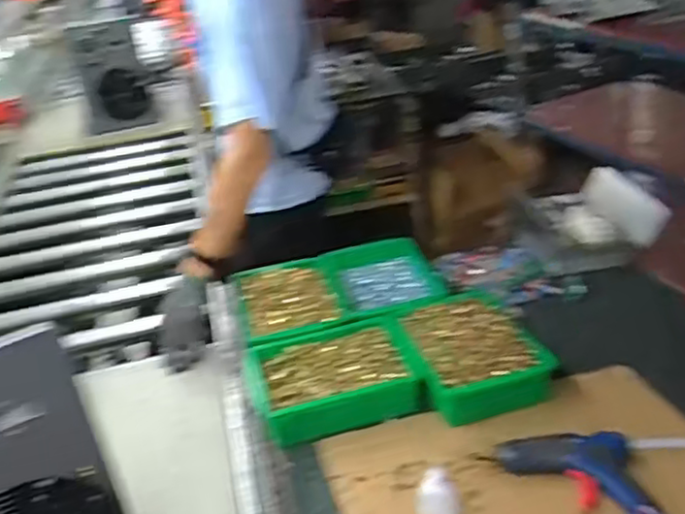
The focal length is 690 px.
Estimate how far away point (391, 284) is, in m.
1.298
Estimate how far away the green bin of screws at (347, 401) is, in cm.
111.6
